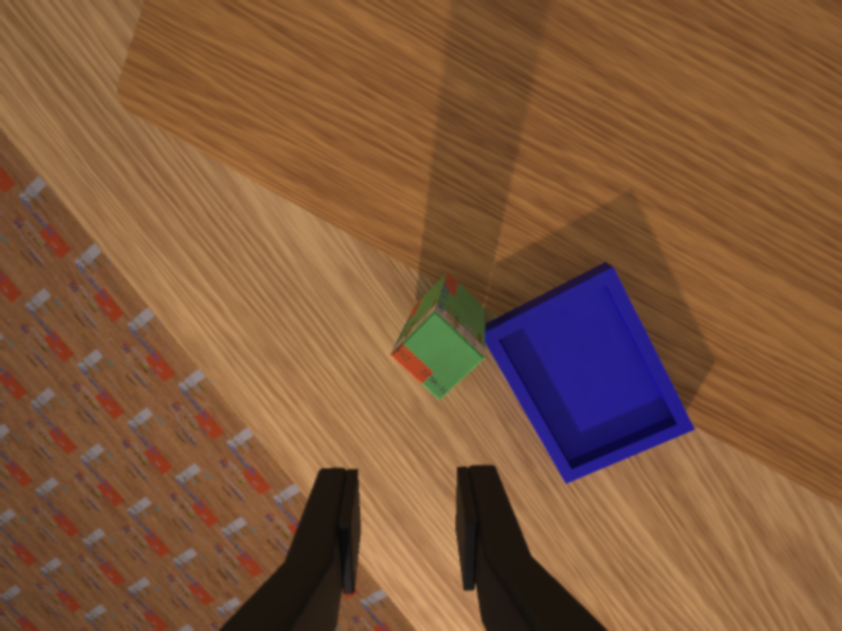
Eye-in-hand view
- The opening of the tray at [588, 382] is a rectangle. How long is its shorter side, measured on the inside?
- 2.0 inches
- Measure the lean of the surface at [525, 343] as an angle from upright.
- 90 degrees
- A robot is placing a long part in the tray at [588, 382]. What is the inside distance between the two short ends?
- 2.8 inches
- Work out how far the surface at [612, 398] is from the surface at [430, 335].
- 4.4 inches
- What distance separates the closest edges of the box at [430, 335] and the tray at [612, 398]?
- 0.2 inches
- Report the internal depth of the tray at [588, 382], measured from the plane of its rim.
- 0.3 inches
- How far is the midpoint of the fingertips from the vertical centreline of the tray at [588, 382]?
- 2.6 inches
